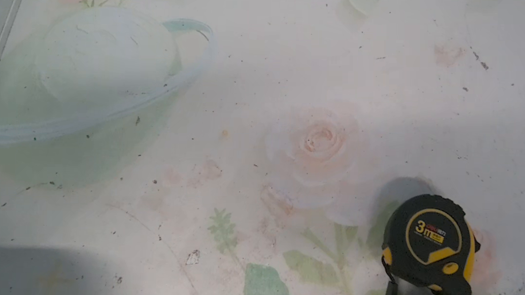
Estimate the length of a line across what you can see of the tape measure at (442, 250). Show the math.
Real size ≈ 6.7 cm
Edges: (383, 253), (478, 249)
Size in the image = √((478 − 383)² + (253 − 249)²) = 95 px
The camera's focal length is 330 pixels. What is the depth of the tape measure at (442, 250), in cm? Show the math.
Distance = focal length × real size ÷ size in the image = 330 × 6.7 ÷ 95 = 23.3 cm
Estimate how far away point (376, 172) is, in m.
0.287
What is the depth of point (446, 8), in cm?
34.4
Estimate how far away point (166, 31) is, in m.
0.345
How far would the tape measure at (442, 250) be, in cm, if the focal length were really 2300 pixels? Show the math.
Distance = focal length × real size ÷ size in the image = 2300 × 6.7 ÷ 95 = 162.2 cm
